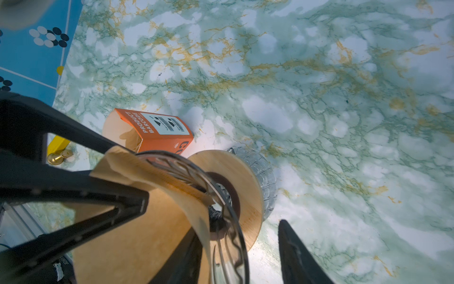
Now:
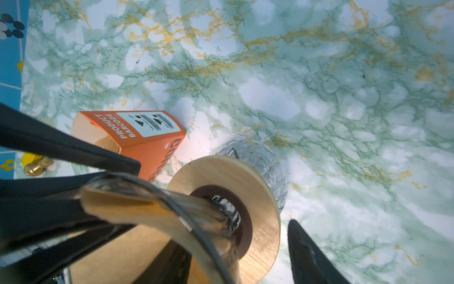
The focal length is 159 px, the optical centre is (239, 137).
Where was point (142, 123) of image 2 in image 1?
[159, 124]
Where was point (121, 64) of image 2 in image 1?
[146, 75]
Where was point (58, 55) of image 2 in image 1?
[94, 64]
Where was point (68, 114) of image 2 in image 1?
[94, 113]
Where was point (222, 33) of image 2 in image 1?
[232, 57]
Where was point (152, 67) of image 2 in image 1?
[171, 79]
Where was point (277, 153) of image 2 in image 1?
[271, 161]
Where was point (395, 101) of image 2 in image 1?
[373, 124]
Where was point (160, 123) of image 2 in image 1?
[173, 126]
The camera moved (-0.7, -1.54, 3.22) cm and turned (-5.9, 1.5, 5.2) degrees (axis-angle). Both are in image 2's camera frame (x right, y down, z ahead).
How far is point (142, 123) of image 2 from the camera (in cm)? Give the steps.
In image 1: (159, 124)
Lens distortion: small
Corrected for the turn = (159, 124) rotated by (5.9, -1.5, -5.2) degrees = (151, 115)
Parallax in x = 151 - 142 = 9 px, too small to triangulate
Depth by eye ~ 18.5 cm
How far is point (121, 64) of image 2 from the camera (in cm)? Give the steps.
In image 1: (146, 75)
Lens distortion: small
Corrected for the turn = (146, 75) rotated by (5.9, -1.5, -5.2) degrees = (130, 64)
Parallax in x = 130 - 121 = 9 px, too small to triangulate
Depth by eye ~ 27.9 cm
